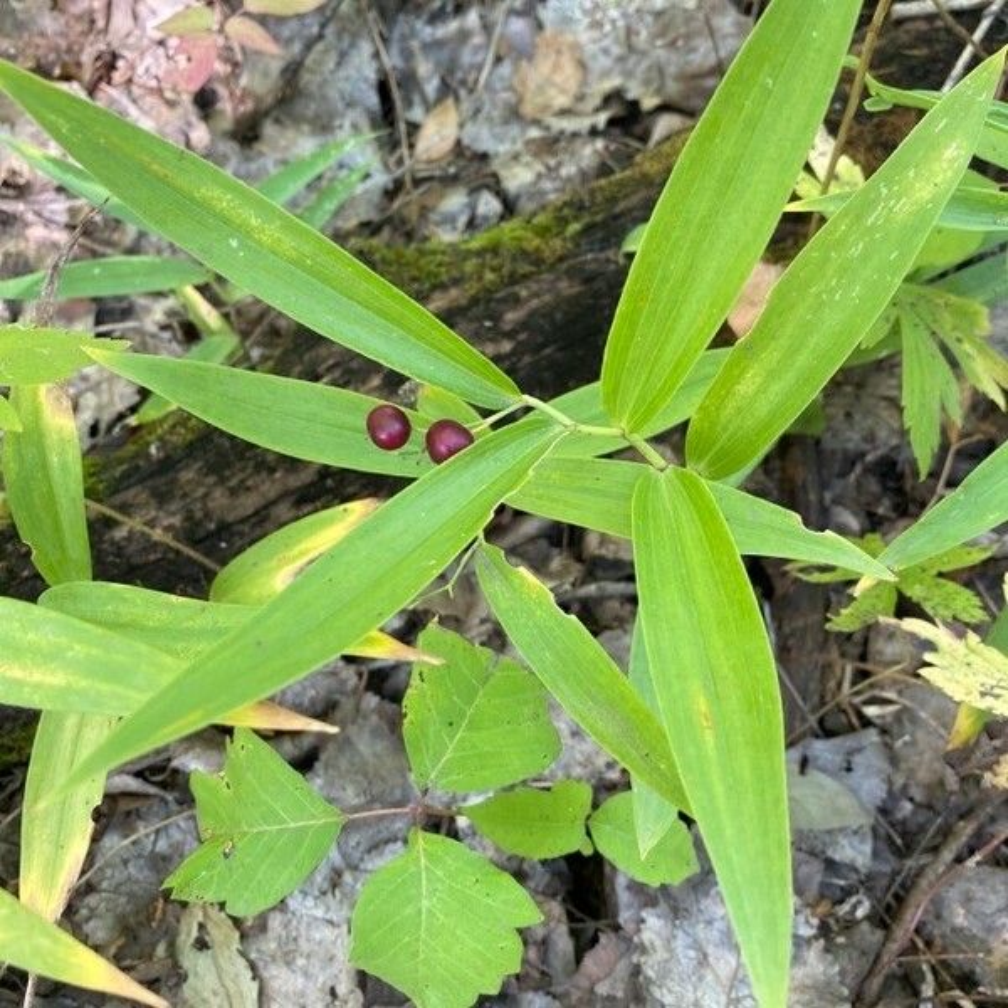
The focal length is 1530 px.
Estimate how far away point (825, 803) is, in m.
0.345
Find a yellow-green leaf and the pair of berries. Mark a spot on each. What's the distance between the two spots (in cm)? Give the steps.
Yellow-green leaf: at (837, 286), depth ≈ 25.8 cm
Pair of berries: at (400, 430), depth ≈ 27.7 cm
Offset across the image ≈ 7.8 cm
Depth offset = 27.7 - 25.8 = 1.9 cm
Total distance = √(offset across the image² + depth offset²) = √(7.8² + 1.9²) = 8.0 cm
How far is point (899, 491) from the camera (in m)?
0.390
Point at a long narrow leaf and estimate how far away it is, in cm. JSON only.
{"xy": [338, 593], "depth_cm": 23.7}
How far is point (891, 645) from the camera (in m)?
0.369
